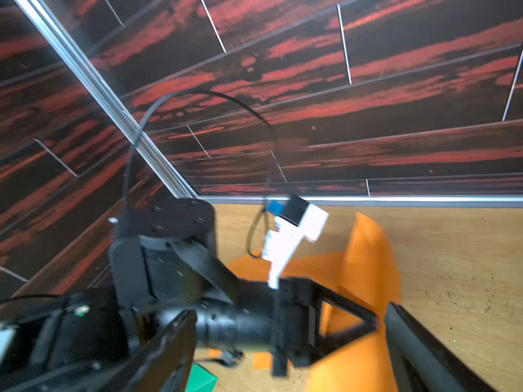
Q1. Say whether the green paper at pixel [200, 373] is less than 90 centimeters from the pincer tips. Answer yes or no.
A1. Yes.

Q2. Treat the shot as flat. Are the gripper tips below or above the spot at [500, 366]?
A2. Above.

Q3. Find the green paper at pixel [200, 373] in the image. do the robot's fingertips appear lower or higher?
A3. Higher.

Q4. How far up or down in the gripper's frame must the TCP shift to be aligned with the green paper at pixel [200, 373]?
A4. Down by 35.7 centimeters.

